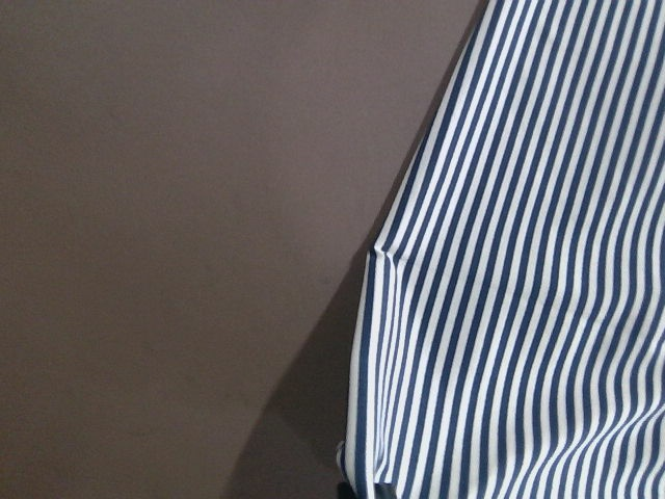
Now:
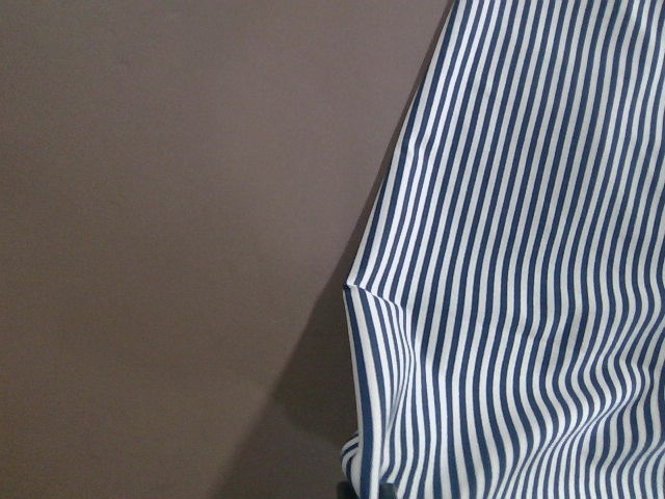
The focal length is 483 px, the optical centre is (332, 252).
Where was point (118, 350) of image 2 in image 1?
[103, 272]
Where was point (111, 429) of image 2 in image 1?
[86, 359]
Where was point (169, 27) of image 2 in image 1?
out of view
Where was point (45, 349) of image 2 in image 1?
[22, 262]
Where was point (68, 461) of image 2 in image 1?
[34, 388]
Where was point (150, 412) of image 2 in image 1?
[130, 344]
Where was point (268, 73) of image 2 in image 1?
out of view
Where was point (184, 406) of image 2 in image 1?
[169, 343]
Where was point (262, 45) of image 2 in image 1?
out of view
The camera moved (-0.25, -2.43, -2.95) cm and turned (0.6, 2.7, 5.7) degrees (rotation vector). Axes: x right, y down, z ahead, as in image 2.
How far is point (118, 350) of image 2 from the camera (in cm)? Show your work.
Same point in image 1: (103, 272)
Lens distortion: small
Without the rotation = (103, 272) rotated by (-0.6, -2.7, -5.7) degrees = (78, 302)
Parallax in y = 302 - 350 = -48 px
Pixels from centre = 302 - 252 = 50 px
Depth = (focal length * move down - pixels from centre * move ahead) / parallax = (483 * (-2.43) - 50 * (-2.95)) / (-48) = (-1173.69 - (-147.5)) / (-48) = -1026.19 / (-48) = 21.4 cm
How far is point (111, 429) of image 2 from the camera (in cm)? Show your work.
Same point in image 1: (86, 359)
Lens distortion: small
Without the rotation = (86, 359) rotated by (-0.6, -2.7, -5.7) degrees = (69, 393)
Parallax in x = 69 - 111 = -42 px
Pixels from centre = 69 - 332 = -263 px
Depth = (focal length * move right - pixels from centre * move ahead) / parallax = (483 * (-0.25) - (-263) * (-2.95)) / (-42) = (-120.75 - 775.85) / (-42) = -896.6 / (-42) = 21.3 cm
